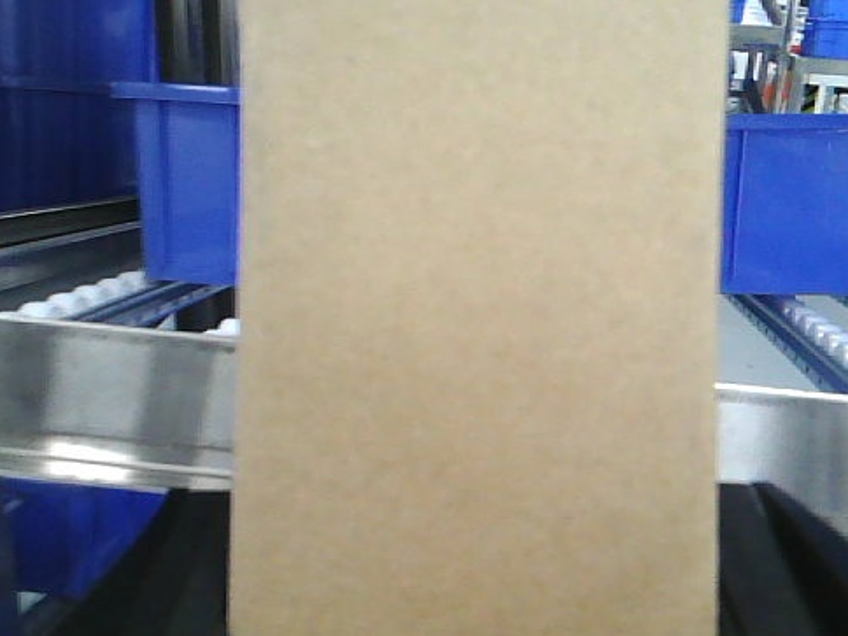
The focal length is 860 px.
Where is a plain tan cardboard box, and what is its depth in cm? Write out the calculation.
Location: (477, 316)
Edges: (242, 330), (715, 338)
Size in the image = √((715 - 242)² + (338 - 330)²) = 473 px
True size ≈ 4.4 cm
Distance from the camera = focal length · true size / size in the image = 860 · 4.4 / 473 = 8.0 cm
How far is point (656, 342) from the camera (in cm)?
8.0
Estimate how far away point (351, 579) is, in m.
0.081
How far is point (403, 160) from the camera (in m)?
0.076
